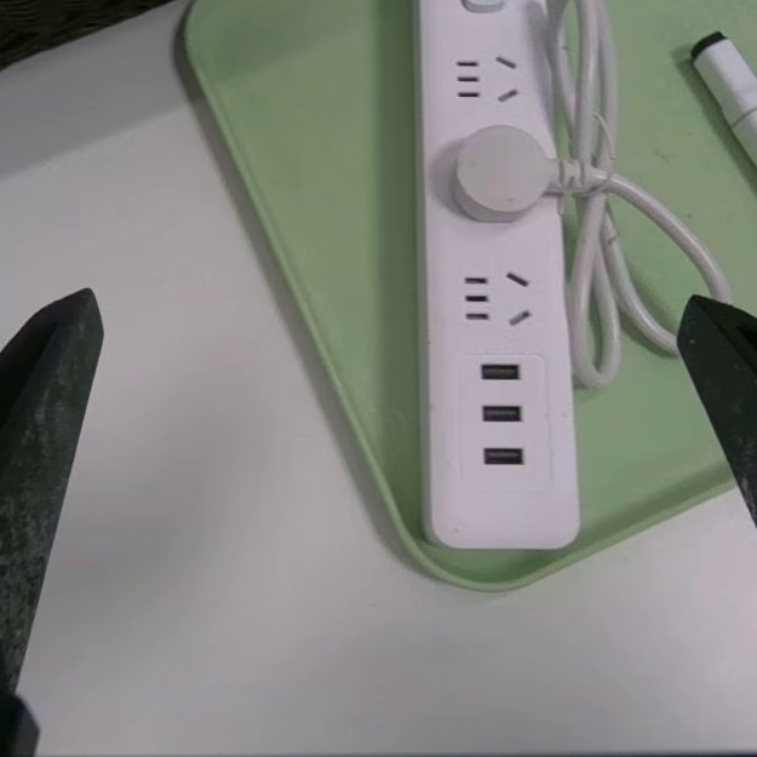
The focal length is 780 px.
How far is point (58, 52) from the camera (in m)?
0.33
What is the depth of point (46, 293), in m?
0.30
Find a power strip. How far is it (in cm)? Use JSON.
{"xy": [500, 460], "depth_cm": 25.4}
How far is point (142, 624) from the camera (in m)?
0.27
